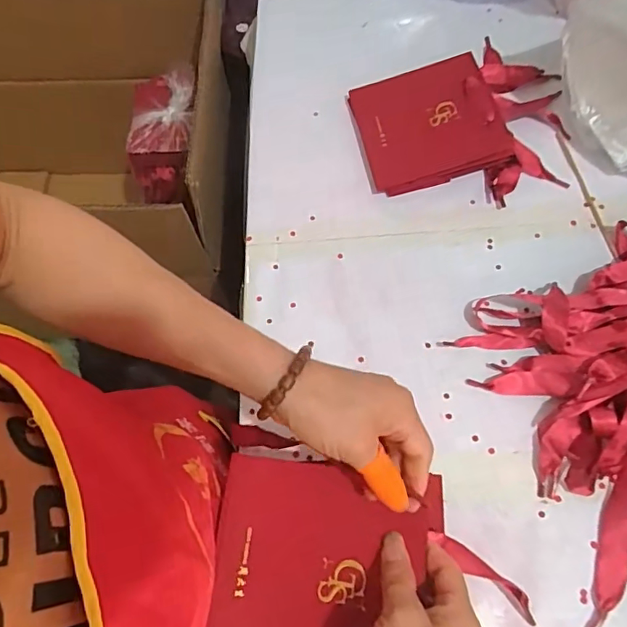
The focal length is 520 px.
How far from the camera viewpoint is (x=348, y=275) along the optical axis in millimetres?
513

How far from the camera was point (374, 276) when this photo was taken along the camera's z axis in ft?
1.68

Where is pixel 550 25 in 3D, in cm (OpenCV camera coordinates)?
(29.3, -35.7, 64.8)

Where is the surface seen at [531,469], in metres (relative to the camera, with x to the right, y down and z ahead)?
(0.178, 0.128, 0.428)

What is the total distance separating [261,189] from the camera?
1.831ft

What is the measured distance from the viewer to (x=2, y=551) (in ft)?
0.47

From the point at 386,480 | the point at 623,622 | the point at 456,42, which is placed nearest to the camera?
the point at 386,480

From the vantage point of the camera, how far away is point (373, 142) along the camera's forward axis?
1.862 ft

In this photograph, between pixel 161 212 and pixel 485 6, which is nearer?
pixel 161 212

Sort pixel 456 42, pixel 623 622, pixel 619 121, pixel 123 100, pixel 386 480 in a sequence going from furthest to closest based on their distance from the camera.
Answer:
pixel 123 100 > pixel 456 42 > pixel 619 121 > pixel 623 622 > pixel 386 480

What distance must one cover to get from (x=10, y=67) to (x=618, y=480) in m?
1.02

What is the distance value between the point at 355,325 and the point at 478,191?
19.8 centimetres

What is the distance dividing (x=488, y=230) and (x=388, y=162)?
0.13 m

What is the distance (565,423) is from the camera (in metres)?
0.43

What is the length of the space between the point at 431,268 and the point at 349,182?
0.418ft

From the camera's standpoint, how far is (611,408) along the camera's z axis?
42.7cm

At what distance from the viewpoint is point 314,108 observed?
1.967 feet

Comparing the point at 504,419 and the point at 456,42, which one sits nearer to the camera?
the point at 504,419

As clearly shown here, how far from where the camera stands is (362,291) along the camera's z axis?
505 mm

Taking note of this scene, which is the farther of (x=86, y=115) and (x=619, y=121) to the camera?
(x=86, y=115)

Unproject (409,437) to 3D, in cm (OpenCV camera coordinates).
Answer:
(5.7, 7.3, 31.1)

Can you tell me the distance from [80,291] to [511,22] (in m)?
0.63

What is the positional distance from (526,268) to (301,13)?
46.2 cm
